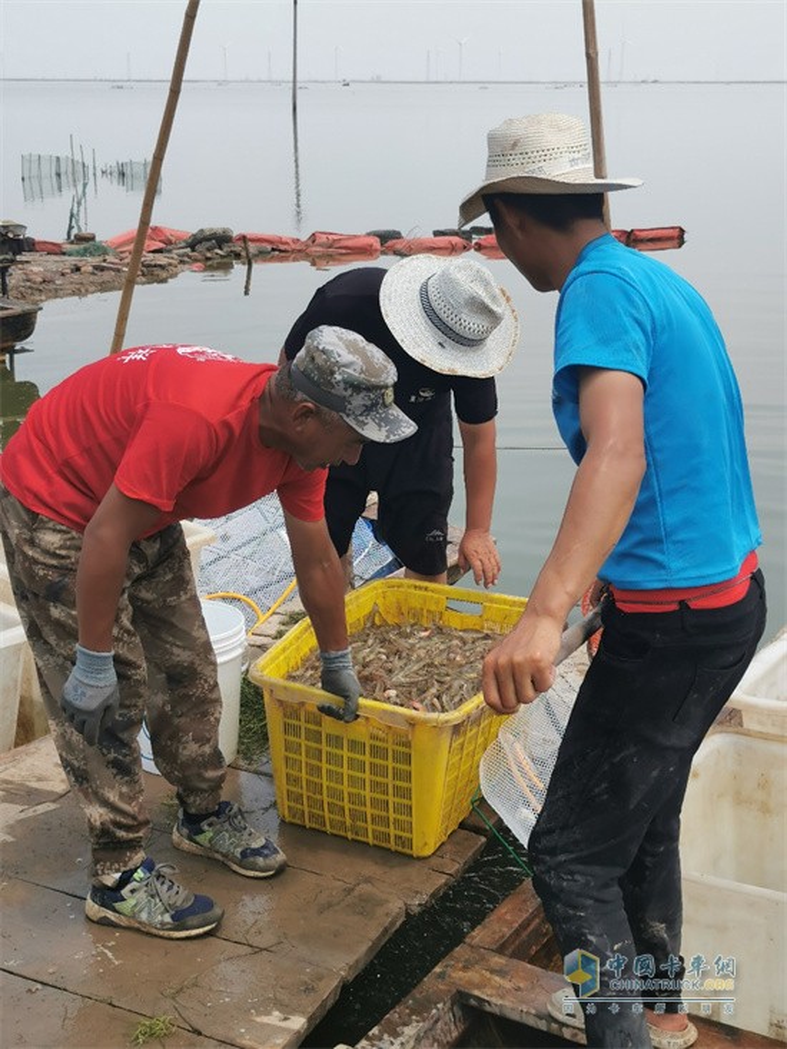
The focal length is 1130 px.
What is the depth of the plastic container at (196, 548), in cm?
471.7
